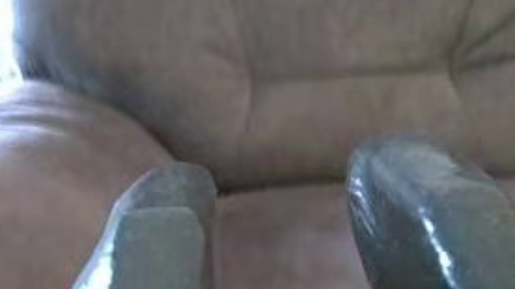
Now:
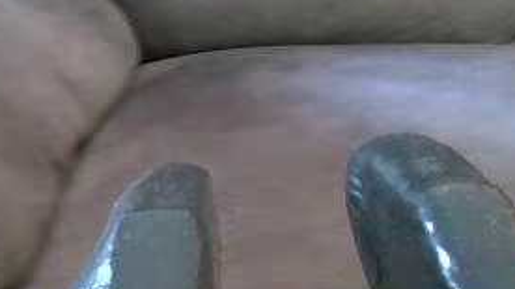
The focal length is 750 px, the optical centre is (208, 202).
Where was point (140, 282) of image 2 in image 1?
on the gripper
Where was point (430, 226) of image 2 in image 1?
on the gripper
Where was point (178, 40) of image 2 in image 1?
[225, 180]
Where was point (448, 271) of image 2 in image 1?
on the gripper
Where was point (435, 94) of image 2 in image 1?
hidden
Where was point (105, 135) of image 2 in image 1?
out of view
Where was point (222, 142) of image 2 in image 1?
out of view
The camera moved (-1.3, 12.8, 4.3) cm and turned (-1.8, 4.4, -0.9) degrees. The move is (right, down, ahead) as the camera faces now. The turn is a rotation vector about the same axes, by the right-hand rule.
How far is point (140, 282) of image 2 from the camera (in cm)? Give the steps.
In image 1: it moves with the camera, so can't triangulate
Depth by eye ≈ 6.6 cm
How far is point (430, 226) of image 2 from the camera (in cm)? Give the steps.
In image 1: it moves with the camera, so can't triangulate
Depth by eye ≈ 7.1 cm
